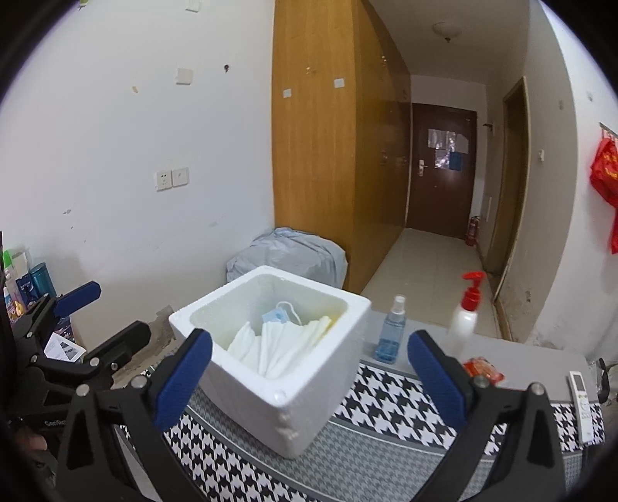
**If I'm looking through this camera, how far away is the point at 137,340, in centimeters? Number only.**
11.6

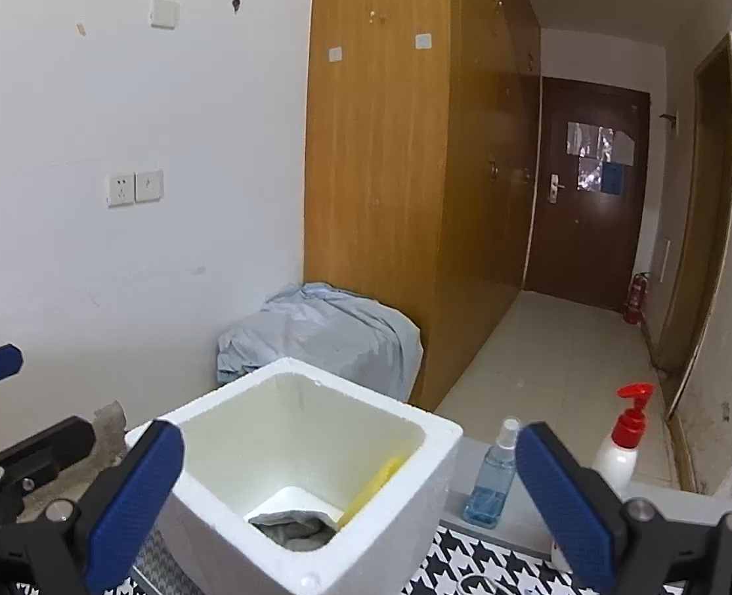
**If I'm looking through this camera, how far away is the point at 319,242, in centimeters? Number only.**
162.2

